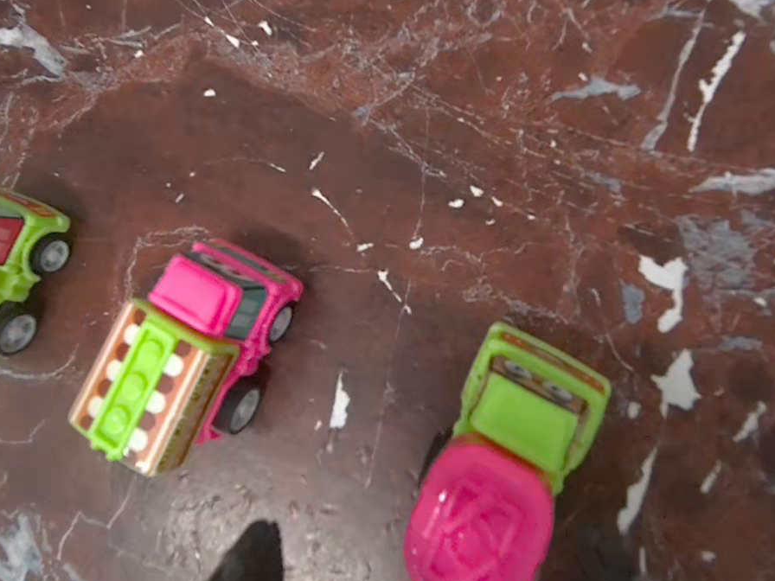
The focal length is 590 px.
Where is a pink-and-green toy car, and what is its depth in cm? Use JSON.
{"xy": [510, 451], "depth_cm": 11.6}
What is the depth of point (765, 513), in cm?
12.9
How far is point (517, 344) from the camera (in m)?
0.13
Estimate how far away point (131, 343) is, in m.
0.13
